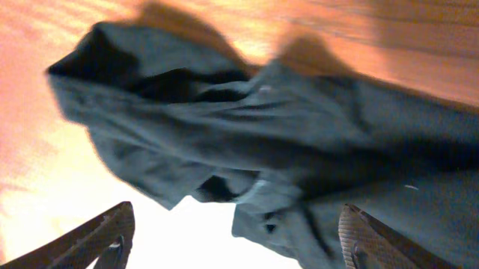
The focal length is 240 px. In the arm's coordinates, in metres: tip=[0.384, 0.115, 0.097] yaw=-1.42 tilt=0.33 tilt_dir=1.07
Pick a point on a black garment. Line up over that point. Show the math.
Black garment: pixel (281, 142)
Going straight down, the gripper lands at: (264, 165)
Gap right in the picture ~ 0.010 m
Gap up in the picture ~ 0.013 m
Picture right, in the arm's axes = (cos(yaw), sin(yaw)) = (cos(-1.42), sin(-1.42)) = (0.150, -0.989)
Picture up, in the arm's axes = (-sin(yaw), cos(yaw)) = (0.989, 0.150)
Move = gap right * picture right + gap up * picture up = 0.010 * (0.150, -0.989) + 0.013 * (0.989, 0.150) = (0.014, -0.008) m
New position = tip + move = (0.384, 0.115) + (0.014, -0.008) = (0.398, 0.107) m
Distance to move = sqrt(0.014**2 + (-0.008)**2) = 0.016 m
Lined up to begin with (within 0.02 m)? 0.016 < 0.02, so yes
